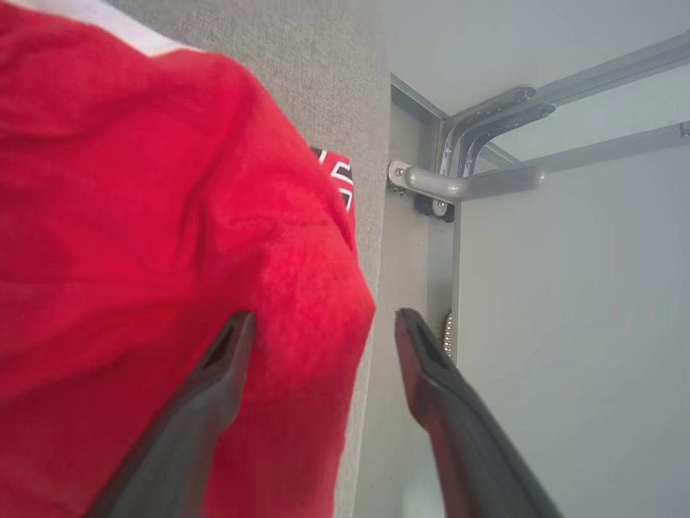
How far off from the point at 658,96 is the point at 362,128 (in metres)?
0.600

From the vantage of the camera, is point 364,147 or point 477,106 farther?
point 477,106

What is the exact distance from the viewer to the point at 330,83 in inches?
9.47

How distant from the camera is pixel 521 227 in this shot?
1.998ft

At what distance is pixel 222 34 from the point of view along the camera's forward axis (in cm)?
19.1

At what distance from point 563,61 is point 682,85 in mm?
177

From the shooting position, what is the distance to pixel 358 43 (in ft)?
0.875

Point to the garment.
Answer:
(73,252)

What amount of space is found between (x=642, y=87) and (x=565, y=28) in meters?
0.175

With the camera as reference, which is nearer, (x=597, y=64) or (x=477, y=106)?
(x=597, y=64)

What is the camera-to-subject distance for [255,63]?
0.201 m

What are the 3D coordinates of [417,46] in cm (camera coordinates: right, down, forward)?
(11.0, -32.8, 58.4)

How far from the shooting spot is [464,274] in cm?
66.0

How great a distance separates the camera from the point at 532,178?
614mm

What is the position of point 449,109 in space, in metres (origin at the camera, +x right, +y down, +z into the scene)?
(0.194, -0.279, 0.709)

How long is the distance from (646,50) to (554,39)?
127 millimetres

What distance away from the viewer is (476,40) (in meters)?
0.564
